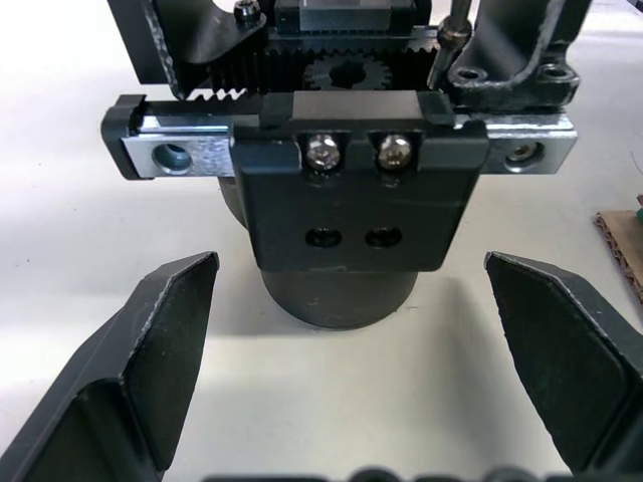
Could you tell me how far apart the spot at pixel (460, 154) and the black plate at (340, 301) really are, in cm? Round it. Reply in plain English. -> In the real scene, the spot at pixel (460, 154) and the black plate at (340, 301) are separated by 5 cm, point to point.
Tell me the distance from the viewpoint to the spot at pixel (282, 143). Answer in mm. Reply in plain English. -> Along the camera's viewing axis, the spot at pixel (282, 143) is 52 mm out.
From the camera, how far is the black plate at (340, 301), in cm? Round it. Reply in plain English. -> Measured from the camera, the black plate at (340, 301) is 9 cm away.
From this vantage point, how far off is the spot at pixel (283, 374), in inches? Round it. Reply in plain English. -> The range from the camera to the spot at pixel (283, 374) is 4 in.
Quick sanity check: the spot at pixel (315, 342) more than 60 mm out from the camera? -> Yes.
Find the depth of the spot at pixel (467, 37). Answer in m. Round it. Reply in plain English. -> From the viewpoint of this photo, the spot at pixel (467, 37) is 0.07 m away.
